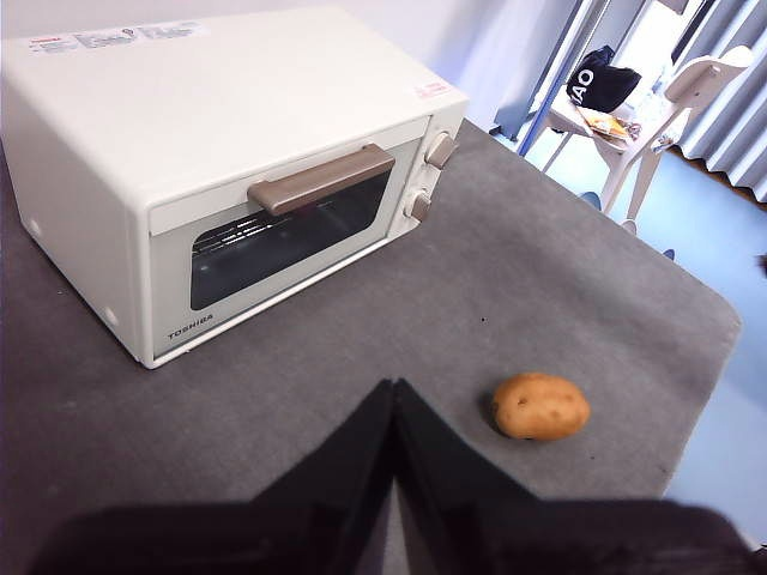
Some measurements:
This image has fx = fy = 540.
Q1. When the bar handle at column 283, row 194 is pulled away from the potato at column 536, row 406, which side of the bar handle at column 283, row 194 goes first, left or right?
A1. Left

Q2. From the camera's viewpoint, on which side of the potato at column 536, row 406 is the cream-white oven at column 206, row 164 not located: right or left?
A2. Right

